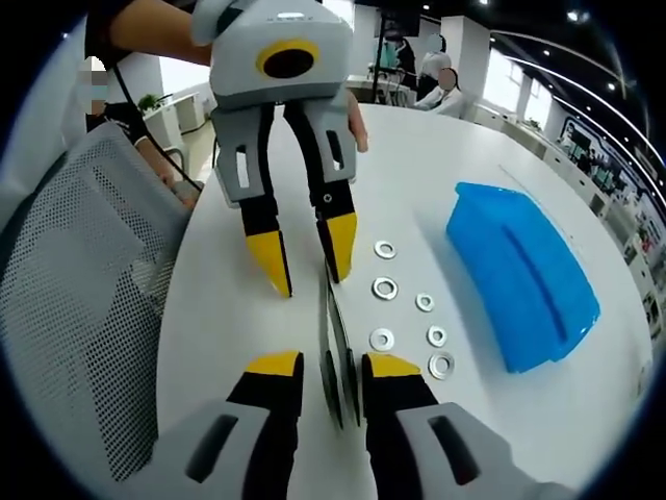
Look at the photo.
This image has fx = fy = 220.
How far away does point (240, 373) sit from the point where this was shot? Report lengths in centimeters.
11 cm
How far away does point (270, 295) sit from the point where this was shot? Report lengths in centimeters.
15 cm
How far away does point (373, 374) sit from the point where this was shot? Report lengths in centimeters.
8 cm
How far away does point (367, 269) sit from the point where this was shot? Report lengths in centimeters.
17 cm
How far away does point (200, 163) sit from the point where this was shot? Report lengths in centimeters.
196 cm
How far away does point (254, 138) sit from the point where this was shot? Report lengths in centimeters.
11 cm
